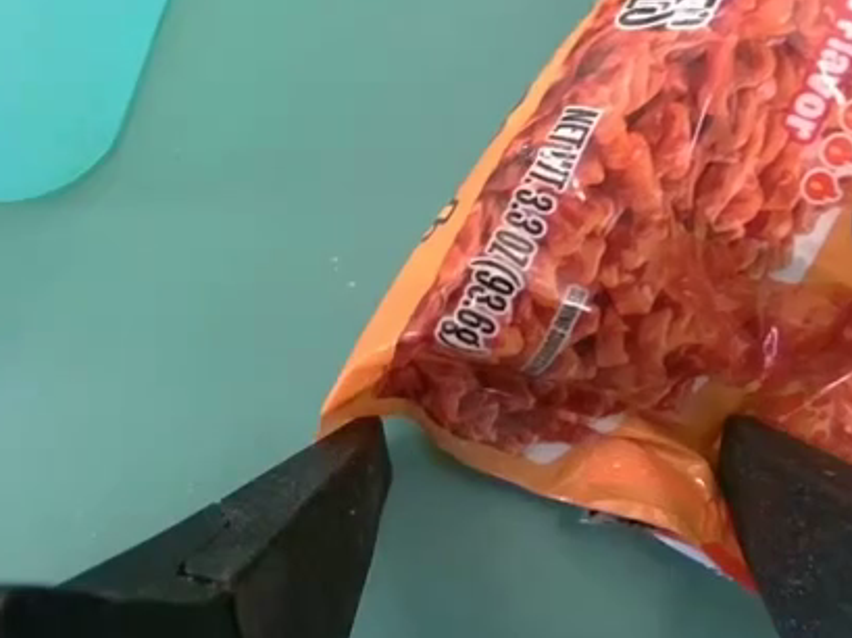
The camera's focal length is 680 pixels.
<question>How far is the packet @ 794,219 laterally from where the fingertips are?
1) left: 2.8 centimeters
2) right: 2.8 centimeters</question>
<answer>2</answer>
